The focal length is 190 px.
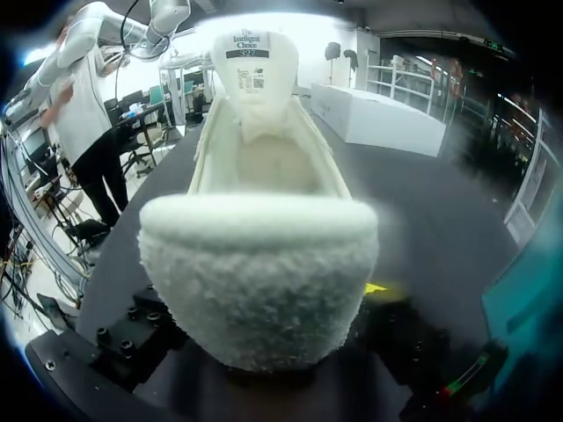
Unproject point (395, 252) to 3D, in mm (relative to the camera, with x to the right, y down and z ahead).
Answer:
(111, 38, 144)

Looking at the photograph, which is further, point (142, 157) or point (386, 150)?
point (142, 157)

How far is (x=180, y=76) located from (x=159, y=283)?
7.271 feet

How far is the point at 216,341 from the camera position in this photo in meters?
0.05

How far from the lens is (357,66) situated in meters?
3.15

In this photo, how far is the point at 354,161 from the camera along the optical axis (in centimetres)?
27.6

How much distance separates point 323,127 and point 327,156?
39.3 centimetres

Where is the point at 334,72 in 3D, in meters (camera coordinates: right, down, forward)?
(1.404, -3.327, 3.338)

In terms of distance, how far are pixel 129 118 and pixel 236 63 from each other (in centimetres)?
198.8

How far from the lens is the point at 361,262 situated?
4.4cm

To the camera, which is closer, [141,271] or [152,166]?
[141,271]

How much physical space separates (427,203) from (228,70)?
283mm

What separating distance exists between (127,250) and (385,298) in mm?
223

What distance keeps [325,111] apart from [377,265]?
17.85 inches

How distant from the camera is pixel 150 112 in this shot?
4.692 feet

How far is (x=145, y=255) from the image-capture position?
41 mm

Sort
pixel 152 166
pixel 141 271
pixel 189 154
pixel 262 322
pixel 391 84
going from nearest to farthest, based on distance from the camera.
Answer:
pixel 262 322
pixel 141 271
pixel 189 154
pixel 152 166
pixel 391 84

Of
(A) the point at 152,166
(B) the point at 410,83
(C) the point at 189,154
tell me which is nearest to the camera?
(C) the point at 189,154

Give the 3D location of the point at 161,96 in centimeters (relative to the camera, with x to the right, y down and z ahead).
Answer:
(-135.6, -137.5, 157.2)

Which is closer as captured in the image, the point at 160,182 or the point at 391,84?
the point at 160,182

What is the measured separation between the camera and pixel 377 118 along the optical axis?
0.29 metres

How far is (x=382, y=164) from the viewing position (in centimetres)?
27.3

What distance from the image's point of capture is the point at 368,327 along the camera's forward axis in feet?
0.21
